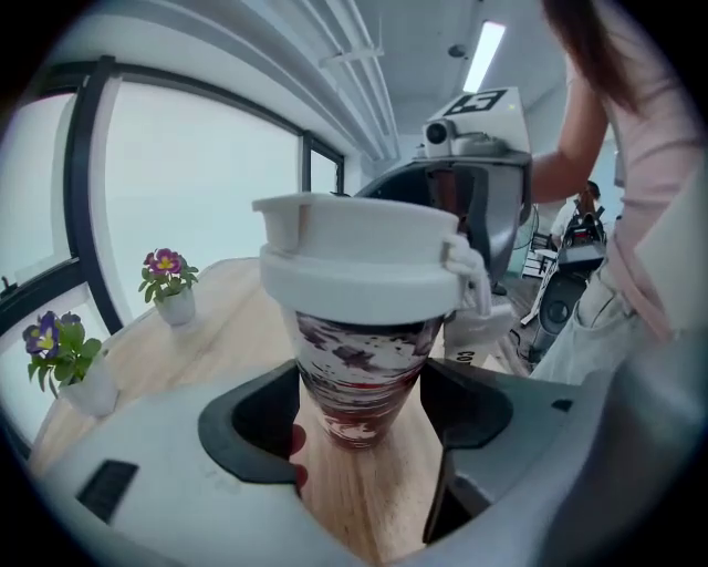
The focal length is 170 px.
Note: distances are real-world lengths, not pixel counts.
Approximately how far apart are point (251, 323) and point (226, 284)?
0.263 metres

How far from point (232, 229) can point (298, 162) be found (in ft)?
3.196

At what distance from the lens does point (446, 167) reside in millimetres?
114

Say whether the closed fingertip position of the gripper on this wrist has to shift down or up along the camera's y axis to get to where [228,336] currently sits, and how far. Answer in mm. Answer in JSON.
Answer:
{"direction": "down", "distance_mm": 44}

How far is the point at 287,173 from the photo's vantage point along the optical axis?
1301mm

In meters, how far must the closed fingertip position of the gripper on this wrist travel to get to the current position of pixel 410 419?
0.117

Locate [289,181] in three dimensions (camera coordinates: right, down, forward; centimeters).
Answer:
(-63.8, -92.8, 135.5)

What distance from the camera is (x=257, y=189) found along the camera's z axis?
1.052 meters

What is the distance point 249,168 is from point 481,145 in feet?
4.591

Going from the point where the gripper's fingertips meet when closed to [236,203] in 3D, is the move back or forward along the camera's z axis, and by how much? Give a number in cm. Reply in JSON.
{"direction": "forward", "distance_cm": 80.8}

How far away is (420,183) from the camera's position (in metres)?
0.133

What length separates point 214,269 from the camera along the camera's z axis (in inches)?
21.56

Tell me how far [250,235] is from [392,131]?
2.020m

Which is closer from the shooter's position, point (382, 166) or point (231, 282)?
point (231, 282)

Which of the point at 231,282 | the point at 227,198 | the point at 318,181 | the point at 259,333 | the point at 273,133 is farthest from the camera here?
the point at 318,181

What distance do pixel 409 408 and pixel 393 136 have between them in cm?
267.1

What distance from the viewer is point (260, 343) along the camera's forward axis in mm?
237

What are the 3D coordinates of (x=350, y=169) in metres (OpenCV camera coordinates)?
(-0.112, -1.591, 2.140)

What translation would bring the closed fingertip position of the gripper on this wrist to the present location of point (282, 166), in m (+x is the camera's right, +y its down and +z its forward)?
(-0.669, -1.057, 1.117)

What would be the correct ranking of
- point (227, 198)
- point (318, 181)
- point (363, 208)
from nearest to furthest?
1. point (363, 208)
2. point (227, 198)
3. point (318, 181)

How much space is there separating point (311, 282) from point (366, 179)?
2937mm

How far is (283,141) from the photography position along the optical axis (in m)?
1.143

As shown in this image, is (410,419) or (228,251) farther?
(228,251)

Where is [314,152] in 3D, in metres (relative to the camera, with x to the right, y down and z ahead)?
(-0.474, -1.413, 1.539)

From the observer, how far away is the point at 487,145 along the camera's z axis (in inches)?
3.11

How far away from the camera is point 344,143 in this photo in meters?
1.644

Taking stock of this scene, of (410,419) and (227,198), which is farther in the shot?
(227,198)
